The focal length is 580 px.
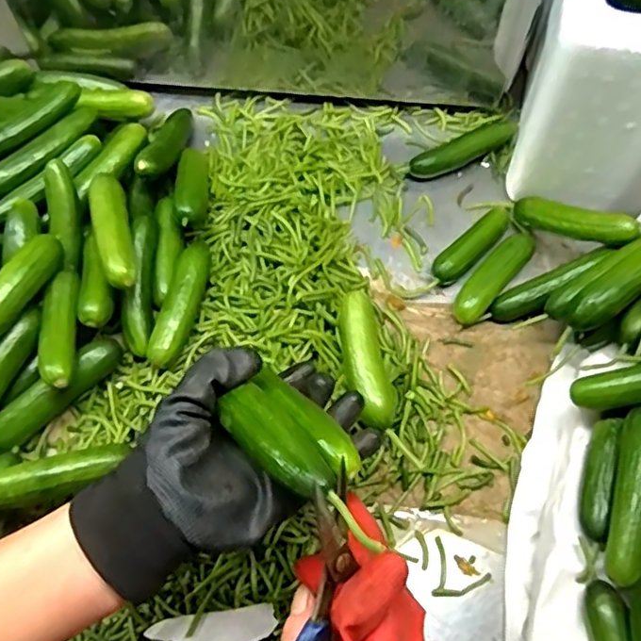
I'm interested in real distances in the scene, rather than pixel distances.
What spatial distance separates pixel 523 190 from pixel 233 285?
0.29 metres

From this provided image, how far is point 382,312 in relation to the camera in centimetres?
51.9

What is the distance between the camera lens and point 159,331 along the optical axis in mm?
456

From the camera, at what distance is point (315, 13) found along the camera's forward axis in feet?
2.15

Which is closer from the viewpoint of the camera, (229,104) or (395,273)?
(395,273)

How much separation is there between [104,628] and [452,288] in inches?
15.47

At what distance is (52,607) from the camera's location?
0.28 meters

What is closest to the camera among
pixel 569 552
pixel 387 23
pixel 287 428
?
pixel 287 428

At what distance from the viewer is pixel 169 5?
632mm

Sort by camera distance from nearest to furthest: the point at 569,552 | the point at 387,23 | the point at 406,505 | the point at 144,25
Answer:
the point at 569,552, the point at 406,505, the point at 144,25, the point at 387,23

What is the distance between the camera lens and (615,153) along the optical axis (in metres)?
0.49

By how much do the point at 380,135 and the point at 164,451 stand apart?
43.2 centimetres

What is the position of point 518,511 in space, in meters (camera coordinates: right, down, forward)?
(0.154, 0.148, 0.448)

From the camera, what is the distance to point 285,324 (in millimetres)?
481

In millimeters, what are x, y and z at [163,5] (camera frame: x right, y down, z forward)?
(-171, -344, 631)

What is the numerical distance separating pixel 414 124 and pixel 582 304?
11.00 inches

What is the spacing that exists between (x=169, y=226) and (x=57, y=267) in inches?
3.90

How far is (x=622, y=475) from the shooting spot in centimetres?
39.4

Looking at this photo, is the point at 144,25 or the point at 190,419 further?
the point at 144,25

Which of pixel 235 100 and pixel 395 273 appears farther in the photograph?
pixel 235 100

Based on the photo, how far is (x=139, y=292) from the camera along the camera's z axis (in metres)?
0.48

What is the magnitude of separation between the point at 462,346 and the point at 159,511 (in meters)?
0.31

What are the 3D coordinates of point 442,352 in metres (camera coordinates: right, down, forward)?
(0.108, 0.028, 0.509)
